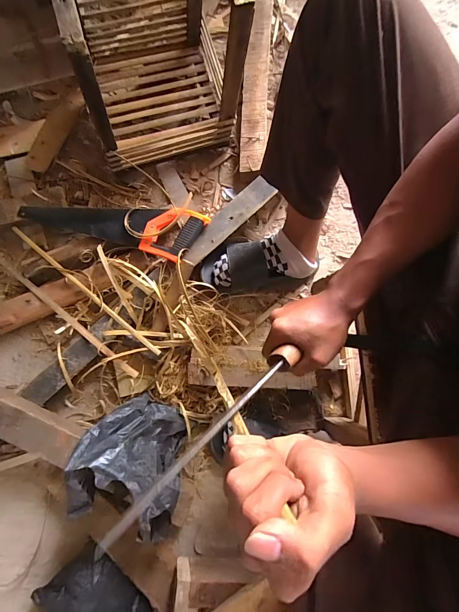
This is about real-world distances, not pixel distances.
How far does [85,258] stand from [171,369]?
1.027ft

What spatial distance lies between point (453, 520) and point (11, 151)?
101.9 cm

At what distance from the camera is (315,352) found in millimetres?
385

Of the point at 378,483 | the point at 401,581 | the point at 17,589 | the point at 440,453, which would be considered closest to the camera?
the point at 378,483

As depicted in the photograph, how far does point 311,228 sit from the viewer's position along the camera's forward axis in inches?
24.69

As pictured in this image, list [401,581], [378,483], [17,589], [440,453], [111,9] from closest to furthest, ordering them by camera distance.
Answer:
[378,483] → [440,453] → [401,581] → [111,9] → [17,589]

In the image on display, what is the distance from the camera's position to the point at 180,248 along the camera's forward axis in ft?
2.204

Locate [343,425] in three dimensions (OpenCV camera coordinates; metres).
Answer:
(0.217, 0.223, 0.654)

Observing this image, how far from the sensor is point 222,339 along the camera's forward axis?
0.691 metres

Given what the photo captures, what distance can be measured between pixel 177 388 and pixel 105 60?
0.787 meters

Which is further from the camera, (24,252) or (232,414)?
(24,252)

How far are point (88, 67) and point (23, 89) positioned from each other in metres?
0.534

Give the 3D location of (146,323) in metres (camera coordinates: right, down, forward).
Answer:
(-0.186, 0.032, 0.681)

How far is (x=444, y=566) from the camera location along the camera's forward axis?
13.00 inches

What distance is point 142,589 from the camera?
0.627 metres

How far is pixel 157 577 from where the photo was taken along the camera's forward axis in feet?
2.108

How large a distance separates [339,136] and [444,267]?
0.734 feet

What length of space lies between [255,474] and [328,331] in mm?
214

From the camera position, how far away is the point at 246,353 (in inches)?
25.77

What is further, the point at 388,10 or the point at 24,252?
the point at 24,252

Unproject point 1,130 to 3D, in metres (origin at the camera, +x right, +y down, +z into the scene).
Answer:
(-0.595, -0.460, 0.729)

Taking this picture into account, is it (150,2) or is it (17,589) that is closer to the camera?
(150,2)

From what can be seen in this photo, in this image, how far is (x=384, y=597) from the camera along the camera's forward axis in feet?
1.053
